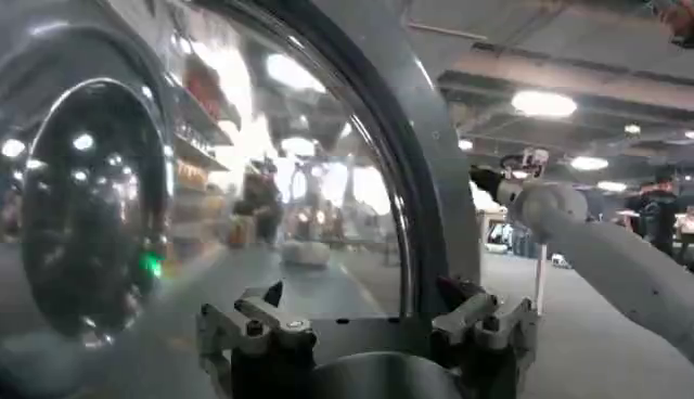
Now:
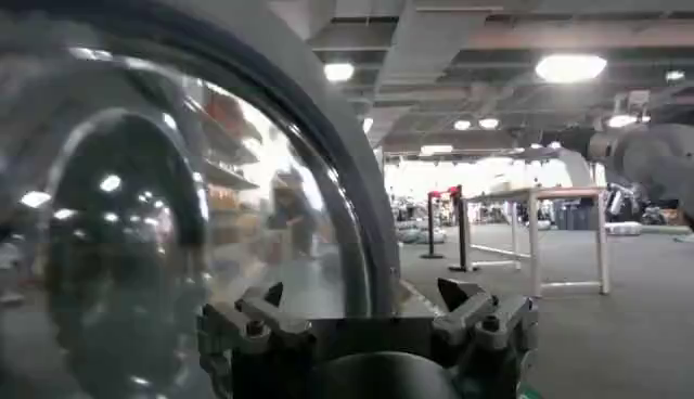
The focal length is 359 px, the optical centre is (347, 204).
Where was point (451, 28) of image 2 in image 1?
[440, 49]
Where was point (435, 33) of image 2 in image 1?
[424, 50]
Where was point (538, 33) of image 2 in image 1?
[519, 67]
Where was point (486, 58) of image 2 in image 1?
[469, 82]
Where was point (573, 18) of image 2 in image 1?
[552, 60]
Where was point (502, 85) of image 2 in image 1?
[480, 110]
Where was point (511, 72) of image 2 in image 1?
[490, 99]
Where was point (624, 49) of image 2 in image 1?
[593, 97]
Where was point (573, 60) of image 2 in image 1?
[547, 98]
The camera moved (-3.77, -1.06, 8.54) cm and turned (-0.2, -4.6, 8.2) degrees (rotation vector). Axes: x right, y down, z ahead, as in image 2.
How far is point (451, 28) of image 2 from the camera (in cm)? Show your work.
In image 1: (440, 49)
Lens distortion: small
Without the rotation = (440, 49) rotated by (0.2, 4.6, -8.2) degrees = (448, 30)
Disparity in x = 448 - 451 = -3 px, too small to triangulate
Depth by eye ≈ 514.8 cm
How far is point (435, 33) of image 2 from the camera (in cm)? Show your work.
In image 1: (424, 50)
Lens distortion: small
Without the rotation = (424, 50) rotated by (0.2, 4.6, -8.2) degrees = (431, 34)
Disparity in x = 431 - 435 = -4 px, too small to triangulate
Depth by eye ≈ 529.1 cm
